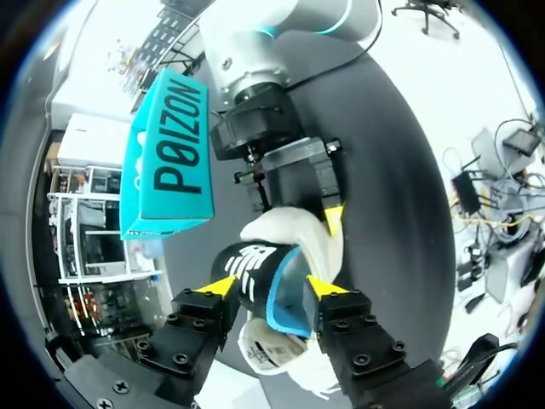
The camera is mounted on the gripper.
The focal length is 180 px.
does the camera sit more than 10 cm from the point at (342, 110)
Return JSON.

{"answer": true}

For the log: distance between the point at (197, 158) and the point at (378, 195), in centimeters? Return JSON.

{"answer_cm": 34.4}

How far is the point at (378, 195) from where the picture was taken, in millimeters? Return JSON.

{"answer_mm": 196}

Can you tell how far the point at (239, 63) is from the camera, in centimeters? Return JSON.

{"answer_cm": 14.6}

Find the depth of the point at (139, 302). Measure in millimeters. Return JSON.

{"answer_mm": 2986}

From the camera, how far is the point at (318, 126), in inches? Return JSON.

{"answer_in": 9.5}

